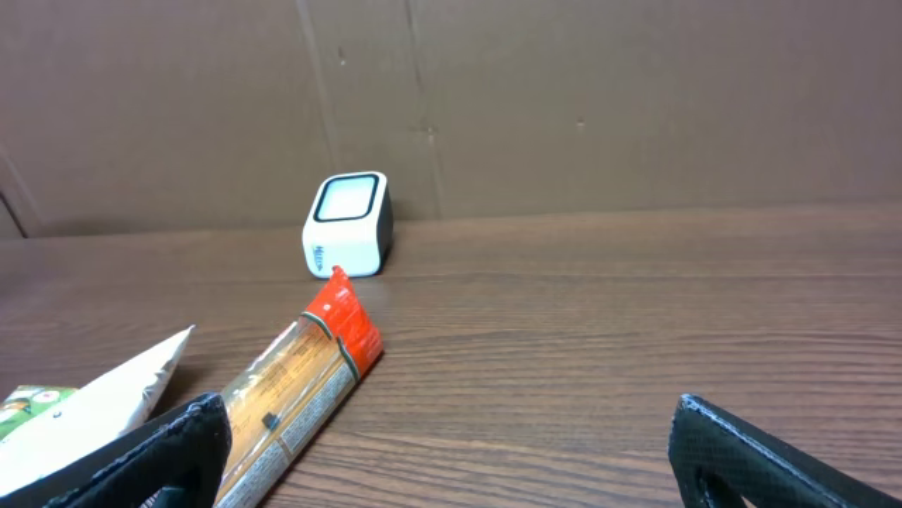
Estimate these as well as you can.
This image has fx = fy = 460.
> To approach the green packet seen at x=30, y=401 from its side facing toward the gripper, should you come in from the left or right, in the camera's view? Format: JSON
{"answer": "right"}
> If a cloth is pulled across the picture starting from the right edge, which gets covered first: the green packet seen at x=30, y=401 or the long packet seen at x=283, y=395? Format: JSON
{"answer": "the long packet"}
